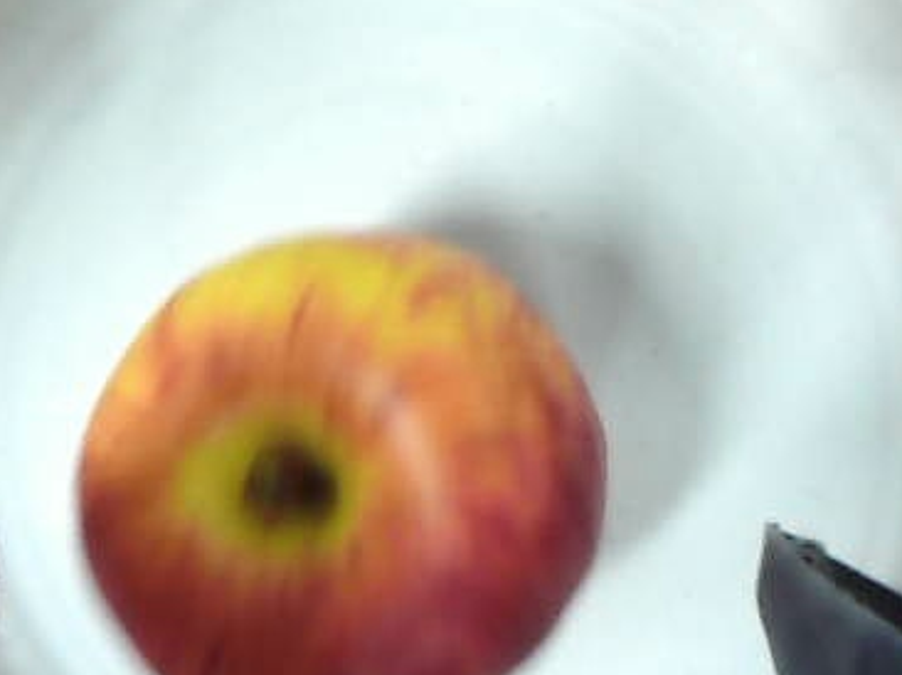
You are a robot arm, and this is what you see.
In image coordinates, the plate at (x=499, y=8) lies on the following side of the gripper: right.
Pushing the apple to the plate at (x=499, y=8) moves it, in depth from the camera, farther
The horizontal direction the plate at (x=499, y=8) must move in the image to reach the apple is left.
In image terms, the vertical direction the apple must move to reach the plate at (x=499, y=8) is up.
